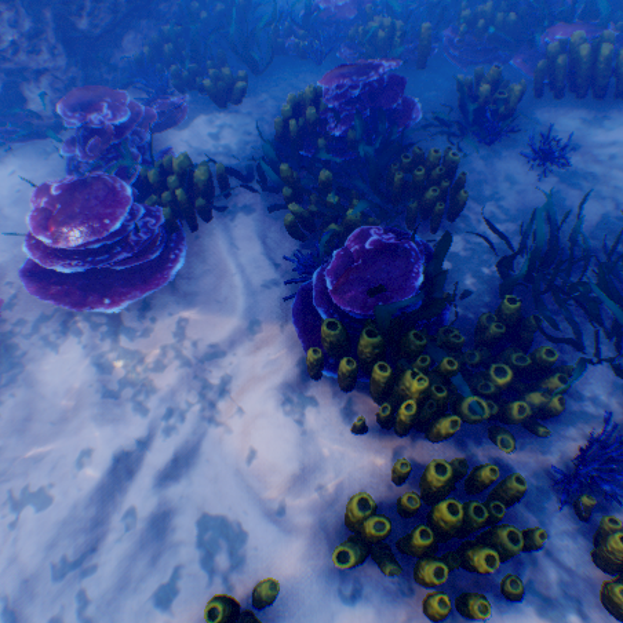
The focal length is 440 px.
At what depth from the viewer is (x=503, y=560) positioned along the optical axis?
3040mm

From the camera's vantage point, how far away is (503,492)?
3224 mm

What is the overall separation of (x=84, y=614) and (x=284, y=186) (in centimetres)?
415

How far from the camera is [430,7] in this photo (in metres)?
7.36

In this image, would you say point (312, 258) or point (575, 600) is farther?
point (312, 258)

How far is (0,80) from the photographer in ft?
19.8

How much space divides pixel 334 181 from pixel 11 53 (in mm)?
4750

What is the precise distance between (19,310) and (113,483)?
7.47ft

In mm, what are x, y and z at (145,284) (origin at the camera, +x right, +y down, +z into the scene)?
(-1720, -300, 4563)

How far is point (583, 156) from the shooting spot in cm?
527

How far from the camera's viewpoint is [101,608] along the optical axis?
3236mm

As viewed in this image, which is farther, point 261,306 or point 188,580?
point 261,306

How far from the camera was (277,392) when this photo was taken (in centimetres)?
404

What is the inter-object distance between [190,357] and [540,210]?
12.0 ft

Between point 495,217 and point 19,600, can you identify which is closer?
point 19,600

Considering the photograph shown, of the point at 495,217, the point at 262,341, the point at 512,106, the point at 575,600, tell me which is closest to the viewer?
the point at 575,600

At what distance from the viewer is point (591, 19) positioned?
20.0ft

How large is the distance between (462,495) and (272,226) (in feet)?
11.0

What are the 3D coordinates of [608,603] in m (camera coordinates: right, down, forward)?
(1.83, 1.78, 2.88)

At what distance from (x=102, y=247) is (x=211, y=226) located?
50.5 inches

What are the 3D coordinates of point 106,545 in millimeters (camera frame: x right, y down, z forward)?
(-1519, 1711, 3444)

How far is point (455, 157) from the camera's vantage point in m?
4.87

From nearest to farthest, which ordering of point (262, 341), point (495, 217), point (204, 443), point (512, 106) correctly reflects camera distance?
point (204, 443) < point (262, 341) < point (495, 217) < point (512, 106)
